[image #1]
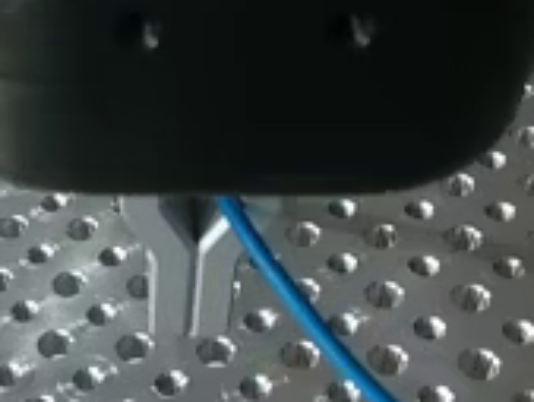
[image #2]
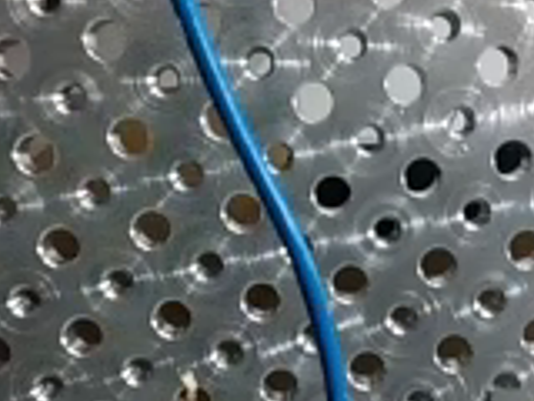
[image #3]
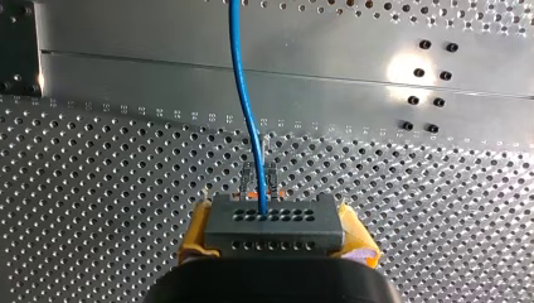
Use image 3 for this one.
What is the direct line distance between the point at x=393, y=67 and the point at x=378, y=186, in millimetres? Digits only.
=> 141
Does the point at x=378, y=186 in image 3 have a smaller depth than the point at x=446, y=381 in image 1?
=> no
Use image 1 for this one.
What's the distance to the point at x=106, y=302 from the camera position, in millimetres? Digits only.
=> 243
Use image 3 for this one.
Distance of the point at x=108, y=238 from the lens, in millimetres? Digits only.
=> 483
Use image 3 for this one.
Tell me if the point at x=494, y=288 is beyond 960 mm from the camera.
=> no
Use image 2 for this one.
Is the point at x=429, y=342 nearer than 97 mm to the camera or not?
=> no
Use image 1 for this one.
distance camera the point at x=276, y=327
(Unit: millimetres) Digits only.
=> 237
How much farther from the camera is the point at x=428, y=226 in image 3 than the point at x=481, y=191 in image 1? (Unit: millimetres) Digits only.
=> 211
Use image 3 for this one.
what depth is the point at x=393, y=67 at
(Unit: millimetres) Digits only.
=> 422
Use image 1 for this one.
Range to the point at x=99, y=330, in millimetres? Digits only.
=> 237
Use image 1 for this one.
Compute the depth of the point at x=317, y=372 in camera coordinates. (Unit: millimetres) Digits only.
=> 229
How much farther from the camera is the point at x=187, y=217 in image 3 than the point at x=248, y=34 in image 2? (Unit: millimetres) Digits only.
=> 259
